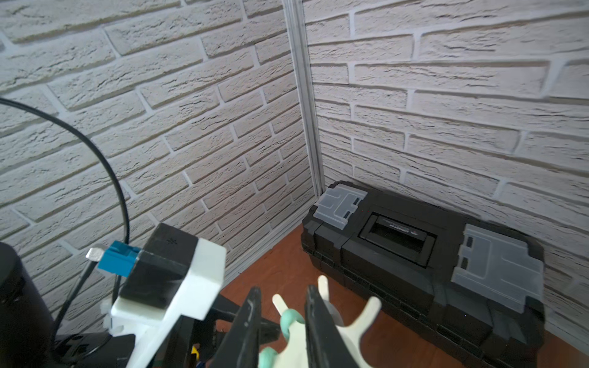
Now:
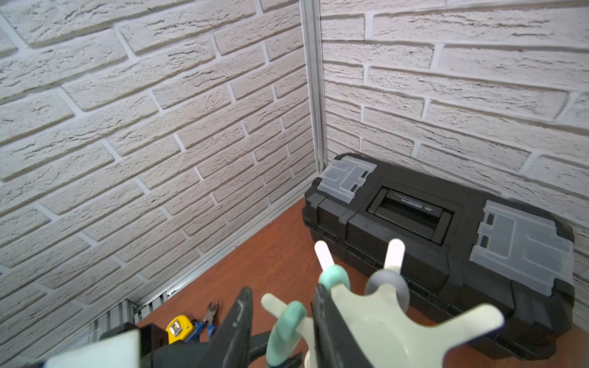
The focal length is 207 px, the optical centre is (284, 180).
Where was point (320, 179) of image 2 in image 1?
[316, 207]
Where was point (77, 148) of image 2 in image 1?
[99, 189]
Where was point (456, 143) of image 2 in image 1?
[436, 172]
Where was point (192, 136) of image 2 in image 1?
[198, 171]
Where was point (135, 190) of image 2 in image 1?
[147, 223]
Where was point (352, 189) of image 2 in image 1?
[345, 216]
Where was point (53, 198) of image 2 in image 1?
[75, 235]
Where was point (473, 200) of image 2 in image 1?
[453, 224]
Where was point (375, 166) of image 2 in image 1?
[365, 193]
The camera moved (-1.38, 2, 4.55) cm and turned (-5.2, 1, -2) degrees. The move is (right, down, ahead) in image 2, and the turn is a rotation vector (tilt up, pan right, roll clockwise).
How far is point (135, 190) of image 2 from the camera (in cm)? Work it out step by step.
Same point in image 1: (147, 223)
Lens distortion: small
Corrected for the turn = (147, 223) rotated by (5.2, -1, 2) degrees = (143, 199)
Shift in y = 199 - 190 = 9 px, too small to triangulate
Depth ≈ 46.9 cm
